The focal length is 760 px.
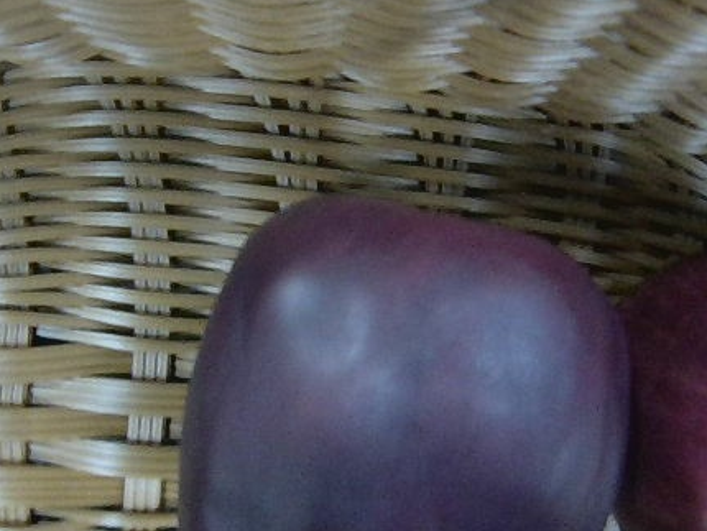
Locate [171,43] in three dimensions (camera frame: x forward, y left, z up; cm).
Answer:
(15.4, 3.6, 4.4)

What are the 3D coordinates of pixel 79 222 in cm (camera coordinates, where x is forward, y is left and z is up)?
(16.8, 6.1, 0.9)

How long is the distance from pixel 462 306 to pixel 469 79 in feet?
0.221

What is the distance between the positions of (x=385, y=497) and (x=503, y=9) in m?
0.086

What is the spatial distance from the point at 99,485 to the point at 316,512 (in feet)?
0.289

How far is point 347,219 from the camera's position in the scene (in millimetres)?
126

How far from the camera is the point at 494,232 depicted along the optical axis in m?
0.129

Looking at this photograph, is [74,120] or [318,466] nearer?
[318,466]

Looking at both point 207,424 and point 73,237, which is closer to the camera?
point 207,424

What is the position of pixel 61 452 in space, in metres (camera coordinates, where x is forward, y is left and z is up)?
(0.178, 0.070, -0.045)

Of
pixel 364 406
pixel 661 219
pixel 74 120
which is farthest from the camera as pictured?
pixel 661 219

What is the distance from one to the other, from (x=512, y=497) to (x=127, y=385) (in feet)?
0.317

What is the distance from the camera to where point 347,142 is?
173 millimetres

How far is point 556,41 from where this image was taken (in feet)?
0.488

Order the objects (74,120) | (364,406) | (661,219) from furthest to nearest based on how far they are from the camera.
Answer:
(661,219)
(74,120)
(364,406)

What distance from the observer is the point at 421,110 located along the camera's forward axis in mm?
174

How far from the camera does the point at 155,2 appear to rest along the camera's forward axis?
139 millimetres

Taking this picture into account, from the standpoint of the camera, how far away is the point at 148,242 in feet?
0.555

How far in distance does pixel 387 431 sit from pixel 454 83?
84 millimetres

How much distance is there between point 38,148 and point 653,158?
0.459 ft

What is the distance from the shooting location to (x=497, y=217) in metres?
0.182

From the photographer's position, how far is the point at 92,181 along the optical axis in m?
0.167

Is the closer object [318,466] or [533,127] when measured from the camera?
[318,466]
